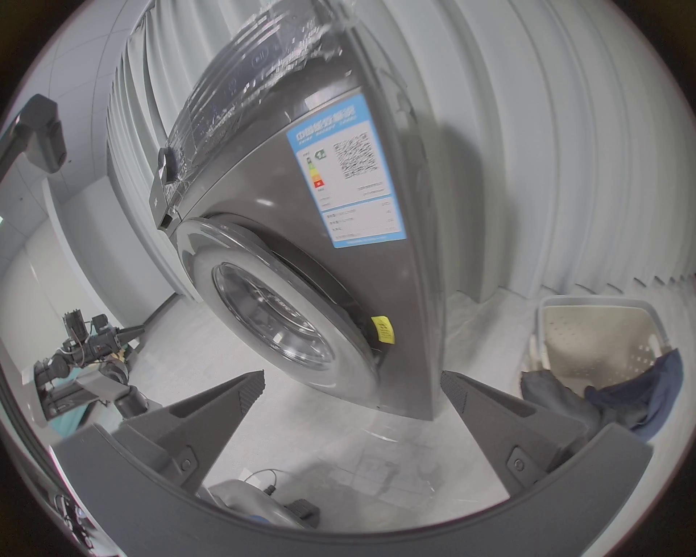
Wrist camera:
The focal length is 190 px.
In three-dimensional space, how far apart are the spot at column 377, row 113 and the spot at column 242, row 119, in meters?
0.115 meters
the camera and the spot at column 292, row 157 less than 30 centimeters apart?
Yes
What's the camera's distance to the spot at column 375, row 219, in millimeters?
145 millimeters
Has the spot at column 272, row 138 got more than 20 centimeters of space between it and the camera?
No
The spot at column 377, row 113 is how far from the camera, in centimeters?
9.7 centimeters
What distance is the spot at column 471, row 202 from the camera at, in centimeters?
53.6 centimeters
